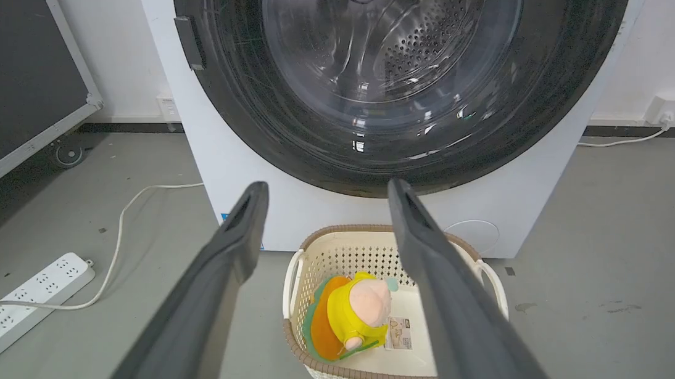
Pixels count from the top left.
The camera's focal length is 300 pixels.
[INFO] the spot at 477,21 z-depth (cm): 36.9
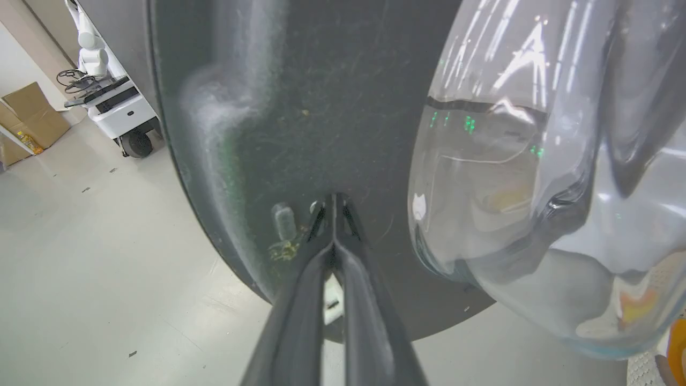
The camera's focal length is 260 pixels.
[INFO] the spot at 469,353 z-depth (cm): 48.4
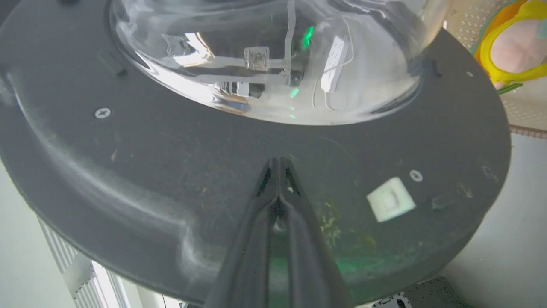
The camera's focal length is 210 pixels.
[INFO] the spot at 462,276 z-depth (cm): 48.0
